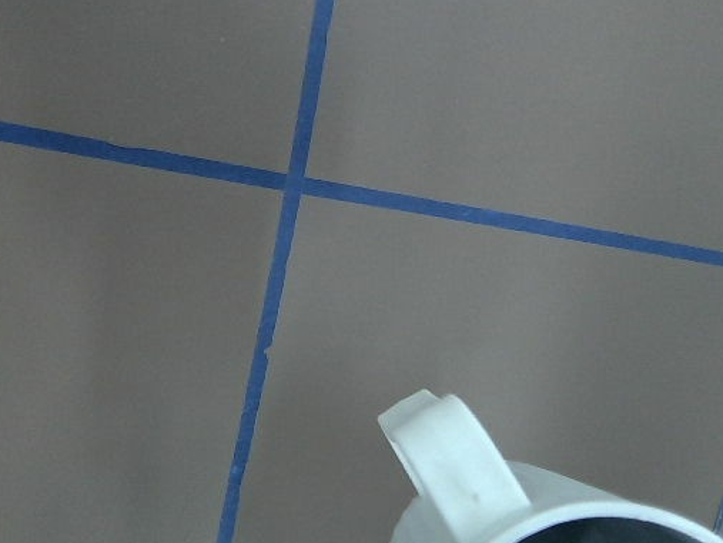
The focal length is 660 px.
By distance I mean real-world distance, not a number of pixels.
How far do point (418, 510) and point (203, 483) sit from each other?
0.260 meters

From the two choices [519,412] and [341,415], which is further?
[519,412]

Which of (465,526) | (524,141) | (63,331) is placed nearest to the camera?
(465,526)

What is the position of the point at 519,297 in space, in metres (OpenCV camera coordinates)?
(0.103, 0.017, 0.436)

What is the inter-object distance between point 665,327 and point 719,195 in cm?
9.6

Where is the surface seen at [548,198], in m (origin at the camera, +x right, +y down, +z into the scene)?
(0.118, -0.046, 0.421)

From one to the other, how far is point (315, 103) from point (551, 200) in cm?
16.2

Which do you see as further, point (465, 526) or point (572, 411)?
point (572, 411)

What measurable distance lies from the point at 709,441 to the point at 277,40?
1.422 ft

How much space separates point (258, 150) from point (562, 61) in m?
0.188

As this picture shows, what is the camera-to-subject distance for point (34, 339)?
363 mm

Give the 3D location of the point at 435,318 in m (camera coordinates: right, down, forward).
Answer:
(0.047, 0.030, 0.424)

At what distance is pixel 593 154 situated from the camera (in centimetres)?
42.1

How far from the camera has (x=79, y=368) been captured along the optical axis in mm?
374

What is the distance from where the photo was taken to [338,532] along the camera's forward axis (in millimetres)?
451

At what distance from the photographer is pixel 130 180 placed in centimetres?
35.3

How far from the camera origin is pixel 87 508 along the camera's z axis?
1.306 ft

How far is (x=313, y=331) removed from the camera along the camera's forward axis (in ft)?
1.328

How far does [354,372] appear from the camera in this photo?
42.0 centimetres

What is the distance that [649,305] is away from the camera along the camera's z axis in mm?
465

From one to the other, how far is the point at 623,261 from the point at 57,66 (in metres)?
0.362

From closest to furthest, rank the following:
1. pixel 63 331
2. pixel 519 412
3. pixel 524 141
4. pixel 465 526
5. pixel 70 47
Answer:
pixel 465 526 < pixel 70 47 < pixel 63 331 < pixel 524 141 < pixel 519 412

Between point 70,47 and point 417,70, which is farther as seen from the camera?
point 417,70
